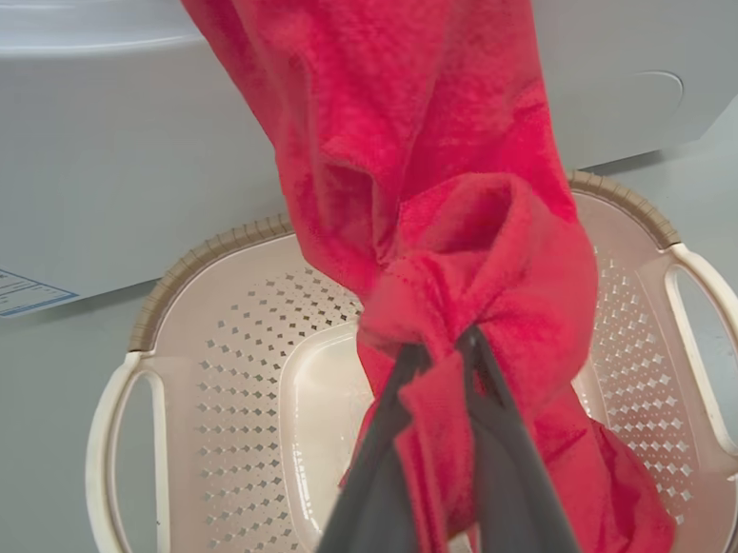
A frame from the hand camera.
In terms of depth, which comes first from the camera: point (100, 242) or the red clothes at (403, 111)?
It looks like the red clothes at (403, 111) is nearer.
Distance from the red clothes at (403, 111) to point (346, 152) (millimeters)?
20 mm
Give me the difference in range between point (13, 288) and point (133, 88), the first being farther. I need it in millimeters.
Around 133 mm, I think.
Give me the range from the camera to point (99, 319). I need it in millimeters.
That's 392 mm.
